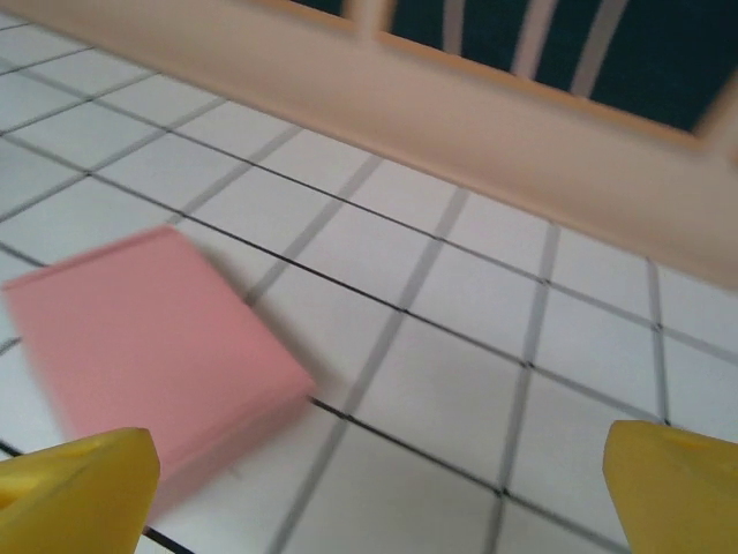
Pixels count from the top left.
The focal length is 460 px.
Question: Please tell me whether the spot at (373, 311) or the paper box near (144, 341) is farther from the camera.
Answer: the spot at (373, 311)

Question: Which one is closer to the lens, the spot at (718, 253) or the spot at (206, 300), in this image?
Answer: the spot at (206, 300)

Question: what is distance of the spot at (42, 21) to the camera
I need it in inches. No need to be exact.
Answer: 24 inches

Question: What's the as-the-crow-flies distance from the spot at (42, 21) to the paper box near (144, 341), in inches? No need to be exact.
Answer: 24 inches

